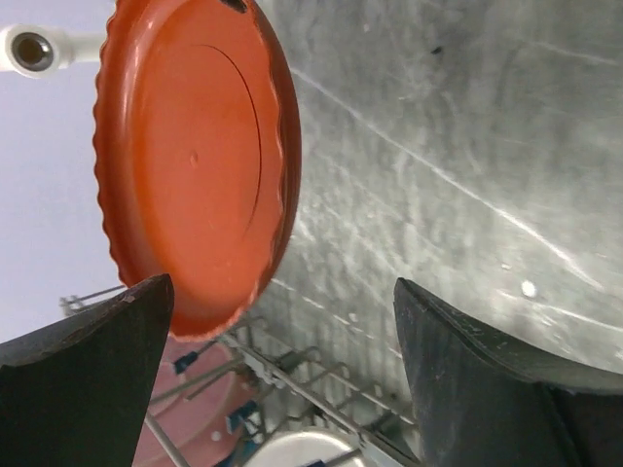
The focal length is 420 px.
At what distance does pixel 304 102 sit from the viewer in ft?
1.01

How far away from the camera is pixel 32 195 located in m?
0.55

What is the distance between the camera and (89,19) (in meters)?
0.54

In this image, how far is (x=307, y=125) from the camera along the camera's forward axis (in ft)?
1.03

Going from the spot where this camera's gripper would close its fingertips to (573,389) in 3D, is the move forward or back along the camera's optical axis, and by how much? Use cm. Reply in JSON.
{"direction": "back", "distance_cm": 9.6}

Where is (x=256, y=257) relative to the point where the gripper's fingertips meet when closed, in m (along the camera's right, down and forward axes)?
(-0.014, -0.008, 0.032)

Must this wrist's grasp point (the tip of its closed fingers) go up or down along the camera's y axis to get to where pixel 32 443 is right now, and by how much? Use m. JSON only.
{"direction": "down", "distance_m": 0.018}

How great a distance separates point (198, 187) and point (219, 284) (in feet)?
0.17

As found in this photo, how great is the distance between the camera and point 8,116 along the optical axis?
1.671 ft

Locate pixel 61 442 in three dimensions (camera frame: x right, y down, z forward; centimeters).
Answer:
(-4.9, 4.1, 7.9)

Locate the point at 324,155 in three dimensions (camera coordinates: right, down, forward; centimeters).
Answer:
(0.9, -5.7, 30.6)

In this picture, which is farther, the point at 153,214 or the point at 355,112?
the point at 355,112

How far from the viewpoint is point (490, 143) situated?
0.21 m

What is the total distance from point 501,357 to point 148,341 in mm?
96

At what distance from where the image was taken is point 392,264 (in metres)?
0.28

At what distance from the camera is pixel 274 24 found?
31.2cm

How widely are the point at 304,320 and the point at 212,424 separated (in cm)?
11.6

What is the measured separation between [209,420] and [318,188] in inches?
7.73

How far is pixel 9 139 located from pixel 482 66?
561mm

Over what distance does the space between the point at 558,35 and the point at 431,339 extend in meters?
0.15

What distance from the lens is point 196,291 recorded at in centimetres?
21.9

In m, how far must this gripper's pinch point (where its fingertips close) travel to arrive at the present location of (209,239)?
0.07

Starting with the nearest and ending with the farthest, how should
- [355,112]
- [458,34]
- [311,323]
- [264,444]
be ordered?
1. [458,34]
2. [355,112]
3. [264,444]
4. [311,323]

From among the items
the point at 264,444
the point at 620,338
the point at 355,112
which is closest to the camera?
the point at 620,338

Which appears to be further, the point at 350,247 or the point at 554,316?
the point at 350,247

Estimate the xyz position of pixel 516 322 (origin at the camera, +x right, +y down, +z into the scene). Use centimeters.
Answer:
(10.8, 4.7, 22.4)
